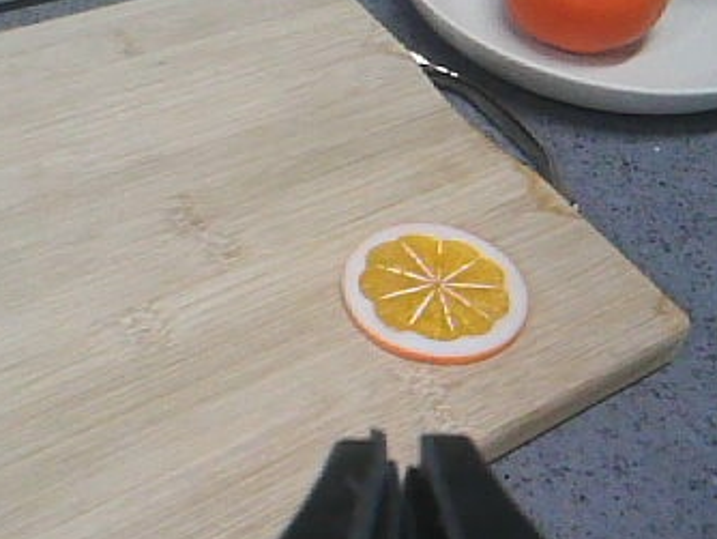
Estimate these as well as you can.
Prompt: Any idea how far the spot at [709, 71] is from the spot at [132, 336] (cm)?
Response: about 27.9 cm

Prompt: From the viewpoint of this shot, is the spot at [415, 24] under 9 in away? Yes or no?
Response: no

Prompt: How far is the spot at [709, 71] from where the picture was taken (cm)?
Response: about 44.9 cm

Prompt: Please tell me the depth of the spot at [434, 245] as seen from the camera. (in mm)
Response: about 336 mm

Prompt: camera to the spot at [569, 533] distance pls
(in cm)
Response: about 29.0 cm

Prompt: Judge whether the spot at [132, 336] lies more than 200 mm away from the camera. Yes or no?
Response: yes

